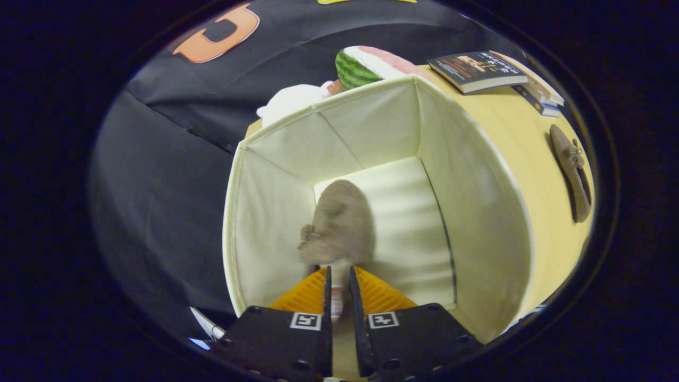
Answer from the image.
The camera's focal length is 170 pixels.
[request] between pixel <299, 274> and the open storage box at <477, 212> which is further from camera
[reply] Pixel <299, 274> is farther.
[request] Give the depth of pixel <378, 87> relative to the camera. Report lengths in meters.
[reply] Around 0.110 m.
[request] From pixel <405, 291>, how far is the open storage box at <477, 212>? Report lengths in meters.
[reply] Best guess: 0.156 m.
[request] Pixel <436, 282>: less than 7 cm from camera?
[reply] nope
